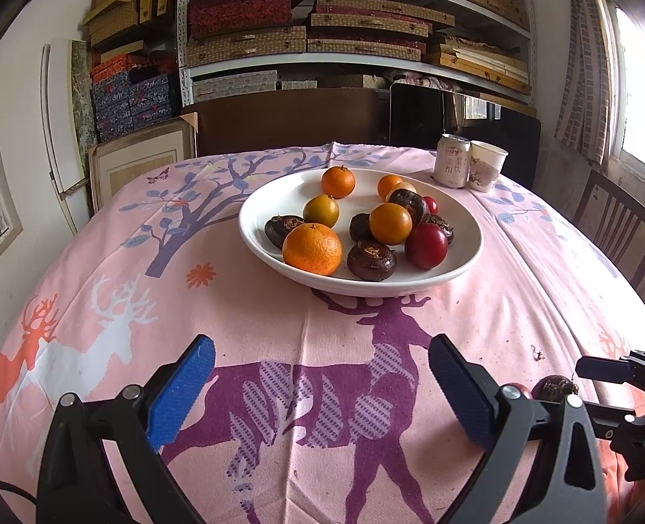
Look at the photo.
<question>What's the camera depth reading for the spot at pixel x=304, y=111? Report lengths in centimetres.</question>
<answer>I'd say 101.6 cm.</answer>
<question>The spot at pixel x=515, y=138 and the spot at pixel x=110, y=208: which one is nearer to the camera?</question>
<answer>Closer: the spot at pixel x=110, y=208</answer>
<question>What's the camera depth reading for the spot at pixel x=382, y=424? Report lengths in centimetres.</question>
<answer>The depth is 13.1 cm.</answer>
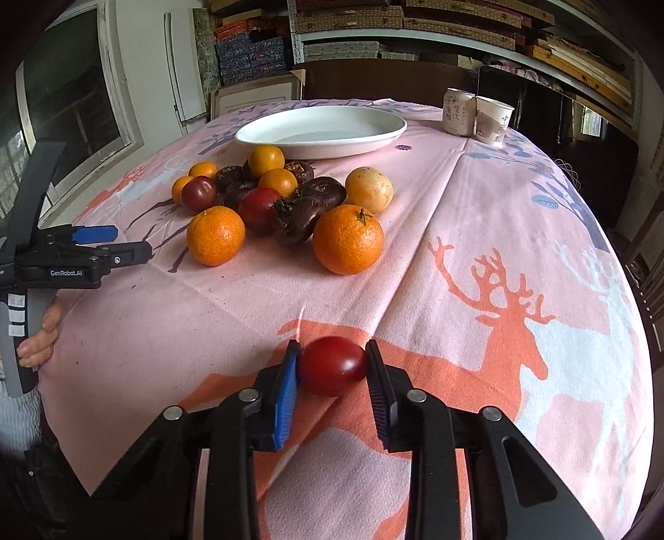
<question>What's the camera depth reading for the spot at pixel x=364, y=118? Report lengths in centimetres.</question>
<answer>I'd say 39.3 cm.</answer>
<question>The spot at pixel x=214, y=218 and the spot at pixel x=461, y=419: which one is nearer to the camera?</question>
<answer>Closer: the spot at pixel x=461, y=419</answer>
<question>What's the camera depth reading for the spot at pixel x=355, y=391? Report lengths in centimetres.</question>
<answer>The depth is 11.6 cm.</answer>
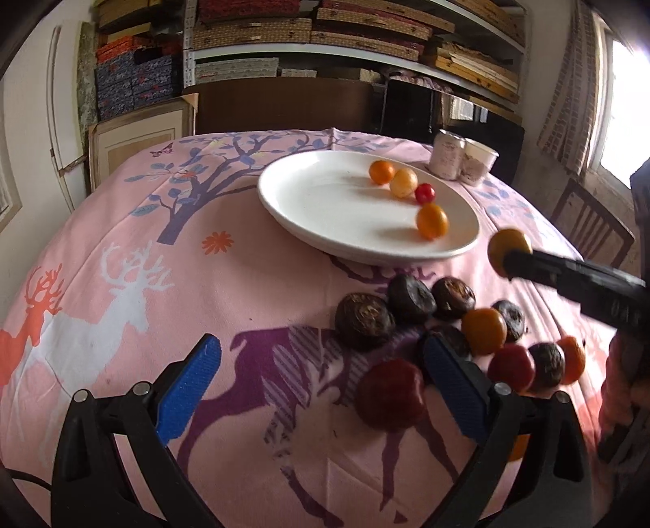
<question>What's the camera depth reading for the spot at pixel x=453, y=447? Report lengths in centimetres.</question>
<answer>I'd say 10.8 cm.</answer>
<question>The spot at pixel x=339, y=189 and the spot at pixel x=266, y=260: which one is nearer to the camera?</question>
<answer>Closer: the spot at pixel x=266, y=260</answer>
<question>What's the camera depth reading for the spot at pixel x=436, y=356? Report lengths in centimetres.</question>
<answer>The depth is 9.8 cm.</answer>
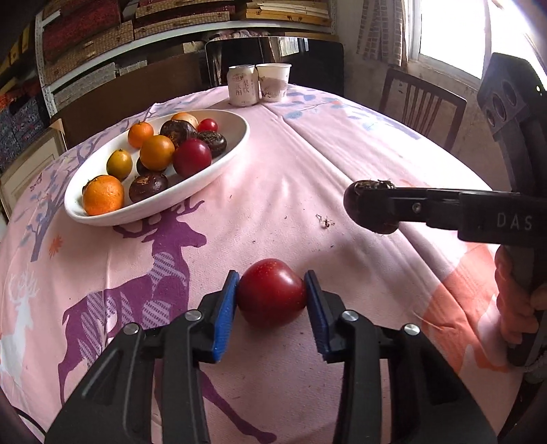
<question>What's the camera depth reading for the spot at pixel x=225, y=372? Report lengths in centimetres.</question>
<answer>I'd say 9.8 cm.</answer>
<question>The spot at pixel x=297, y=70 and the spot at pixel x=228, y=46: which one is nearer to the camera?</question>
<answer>Closer: the spot at pixel x=297, y=70</answer>
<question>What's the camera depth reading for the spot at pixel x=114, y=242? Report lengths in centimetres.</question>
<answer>The depth is 16.1 cm.</answer>
